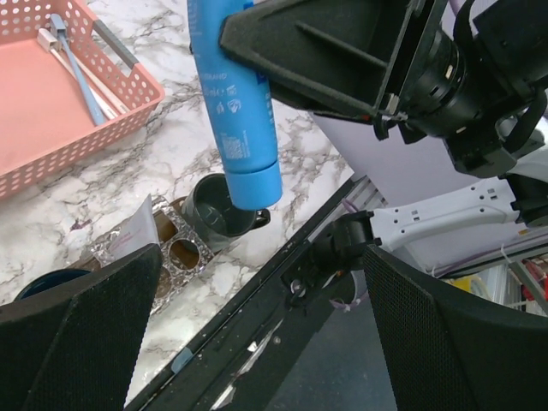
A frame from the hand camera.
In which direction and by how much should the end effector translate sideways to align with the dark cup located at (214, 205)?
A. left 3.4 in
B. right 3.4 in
A
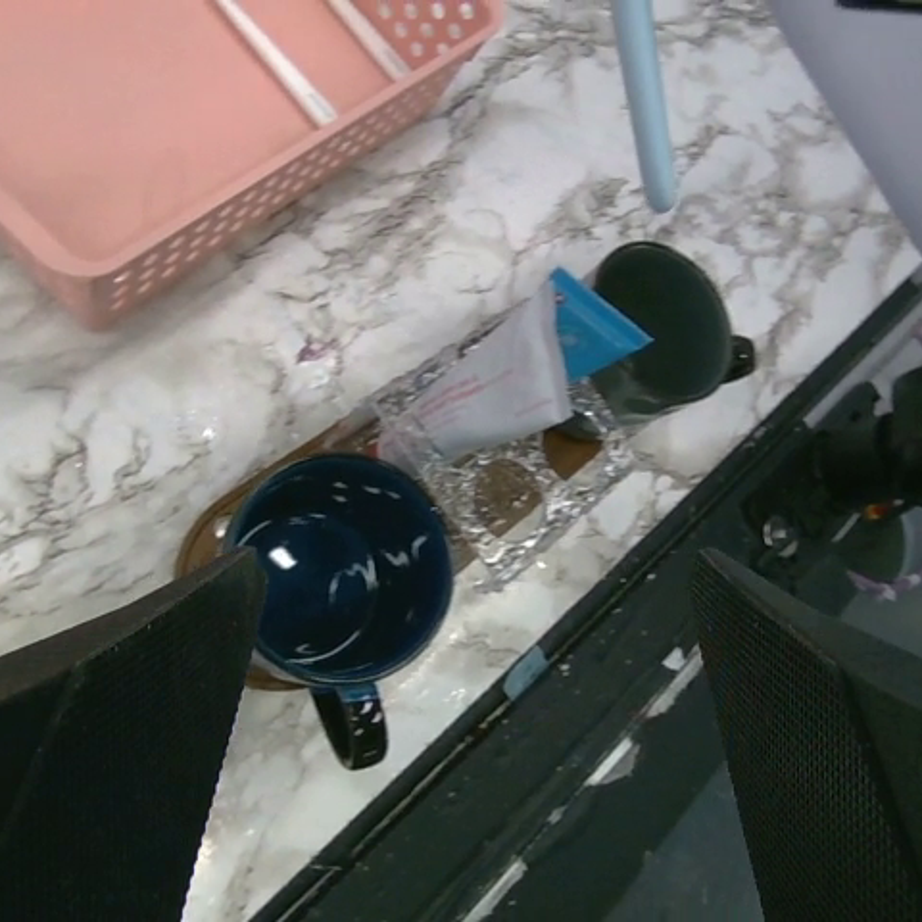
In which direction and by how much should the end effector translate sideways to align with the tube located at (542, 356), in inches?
Right 0.7 in.
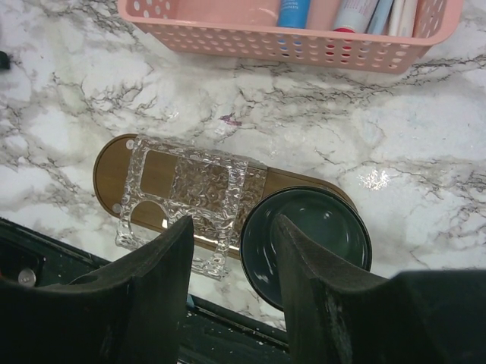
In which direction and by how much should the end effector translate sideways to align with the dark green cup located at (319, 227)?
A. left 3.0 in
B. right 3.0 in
B
